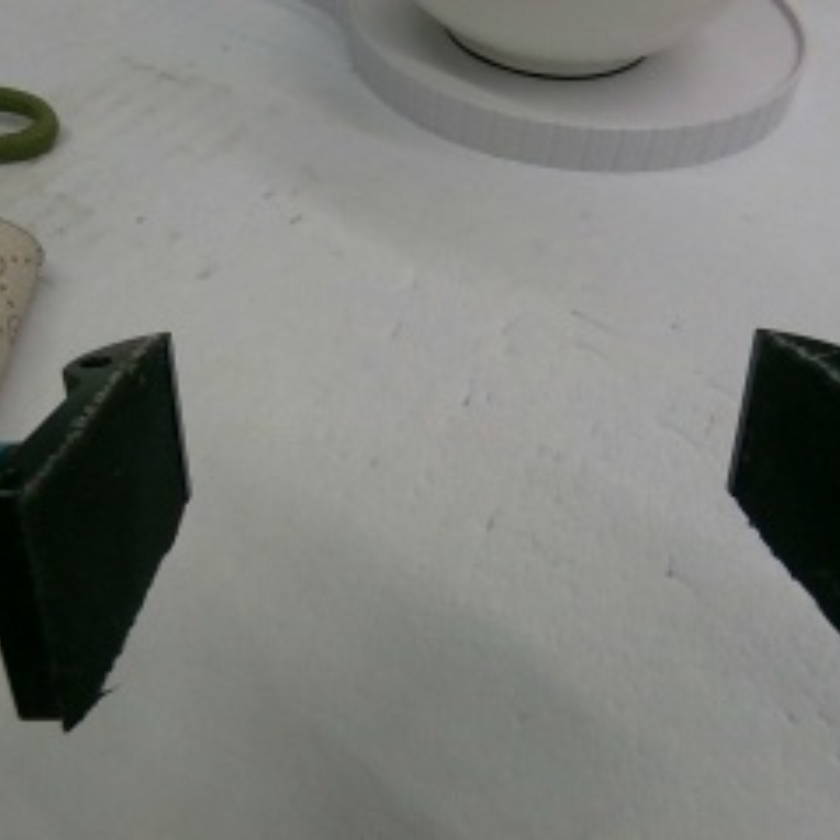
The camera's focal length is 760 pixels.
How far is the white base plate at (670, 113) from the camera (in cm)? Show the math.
Actual span ≈ 14.3 cm
Opposite edges: (372, 85), (792, 85)
Apparent span = 792 − 372 = 420 px
Depth = focal length × actual span / apparent span = 760 × 14.3 / 420 = 25.9 cm
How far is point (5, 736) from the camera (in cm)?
12.9
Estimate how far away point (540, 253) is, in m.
0.214
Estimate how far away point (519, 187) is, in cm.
23.3
